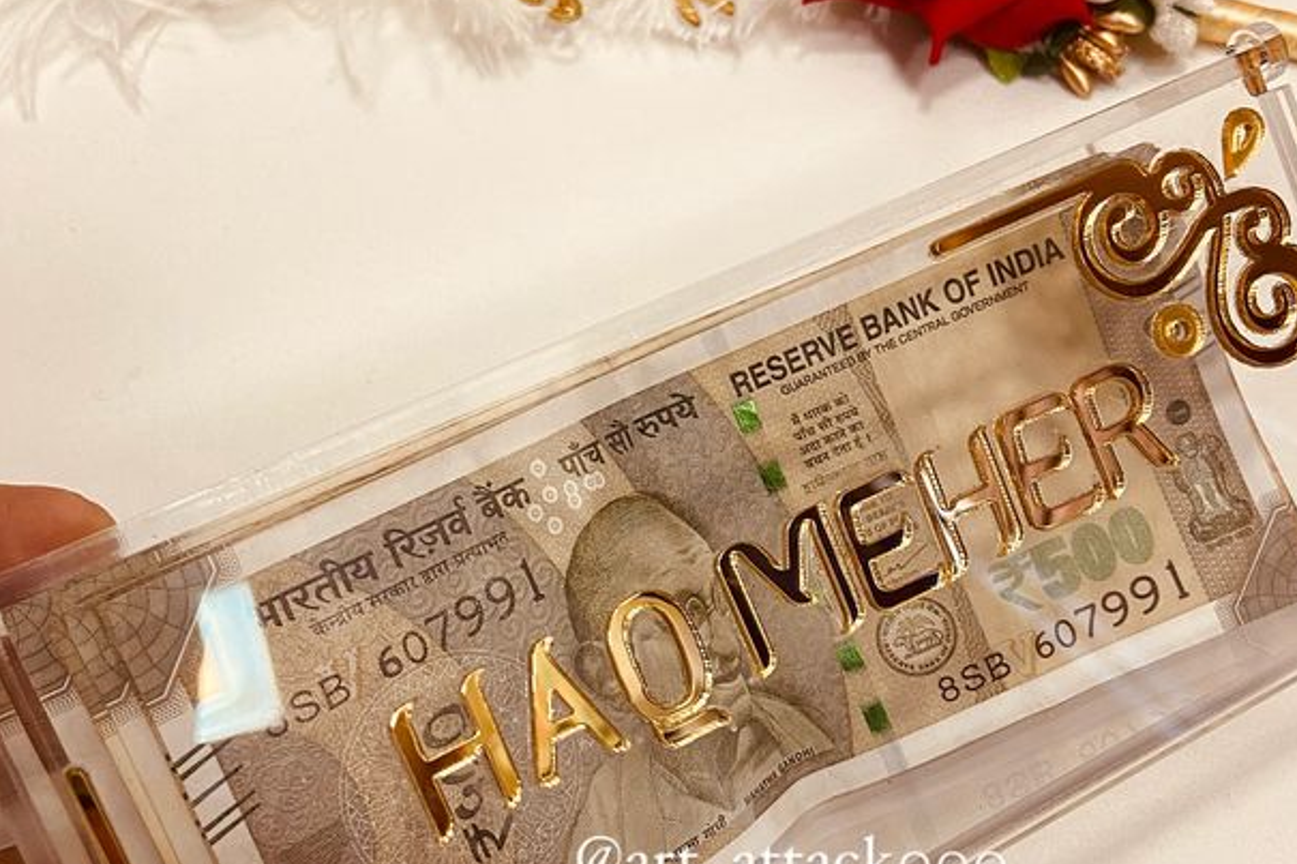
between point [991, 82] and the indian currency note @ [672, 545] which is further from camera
point [991, 82]
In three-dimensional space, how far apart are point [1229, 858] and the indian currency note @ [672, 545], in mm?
around 99 mm
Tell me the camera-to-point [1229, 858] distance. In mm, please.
around 292 mm
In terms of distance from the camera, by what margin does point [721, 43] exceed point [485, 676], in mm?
around 82 mm
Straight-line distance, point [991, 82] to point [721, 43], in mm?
around 45 mm
